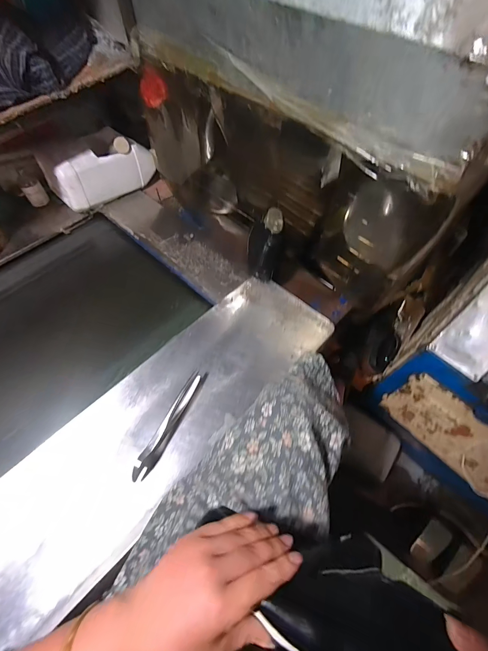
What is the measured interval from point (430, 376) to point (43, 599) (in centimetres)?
89.2

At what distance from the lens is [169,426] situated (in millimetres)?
523

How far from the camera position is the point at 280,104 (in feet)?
1.71

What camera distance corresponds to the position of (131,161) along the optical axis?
2.714 ft

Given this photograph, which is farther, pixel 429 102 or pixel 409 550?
pixel 409 550

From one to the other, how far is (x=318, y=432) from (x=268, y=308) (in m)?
0.30

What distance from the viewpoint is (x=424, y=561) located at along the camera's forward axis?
99.6 cm

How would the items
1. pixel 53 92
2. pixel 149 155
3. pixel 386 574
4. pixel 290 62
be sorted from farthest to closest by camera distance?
1. pixel 149 155
2. pixel 53 92
3. pixel 290 62
4. pixel 386 574

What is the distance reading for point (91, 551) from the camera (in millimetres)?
434

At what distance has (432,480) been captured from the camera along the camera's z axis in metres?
1.16

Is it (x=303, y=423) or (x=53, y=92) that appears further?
(x=53, y=92)

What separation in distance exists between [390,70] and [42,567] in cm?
82.1

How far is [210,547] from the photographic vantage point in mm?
266

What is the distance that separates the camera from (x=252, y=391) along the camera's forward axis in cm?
55.7

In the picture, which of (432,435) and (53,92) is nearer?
(53,92)

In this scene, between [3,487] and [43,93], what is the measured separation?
2.359ft

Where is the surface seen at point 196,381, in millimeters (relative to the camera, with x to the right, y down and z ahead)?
(-90, 106, 566)

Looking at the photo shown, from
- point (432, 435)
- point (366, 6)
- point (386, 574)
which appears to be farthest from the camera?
point (432, 435)

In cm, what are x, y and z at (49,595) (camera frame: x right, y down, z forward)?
(-26.6, 36.9, 41.0)

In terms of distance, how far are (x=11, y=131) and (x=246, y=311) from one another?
568 mm

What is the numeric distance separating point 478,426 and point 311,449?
653 mm

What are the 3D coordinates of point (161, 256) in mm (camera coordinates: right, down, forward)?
(-203, -168, 731)

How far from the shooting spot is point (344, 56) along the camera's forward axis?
0.41 metres
